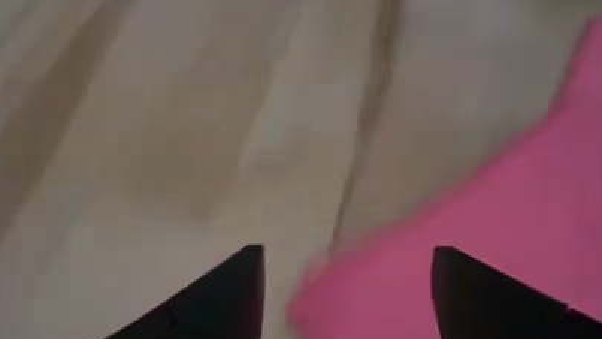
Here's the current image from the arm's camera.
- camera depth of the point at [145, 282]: 0.150m
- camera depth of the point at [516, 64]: 0.235m
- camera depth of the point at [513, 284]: 0.082m
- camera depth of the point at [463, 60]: 0.231m
